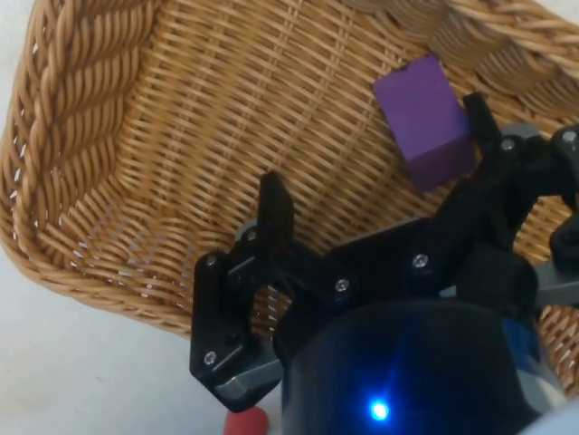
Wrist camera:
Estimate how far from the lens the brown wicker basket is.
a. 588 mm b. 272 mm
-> b
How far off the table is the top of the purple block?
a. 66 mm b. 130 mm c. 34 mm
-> c
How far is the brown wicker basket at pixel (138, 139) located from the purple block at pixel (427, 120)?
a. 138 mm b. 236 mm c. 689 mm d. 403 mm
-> a
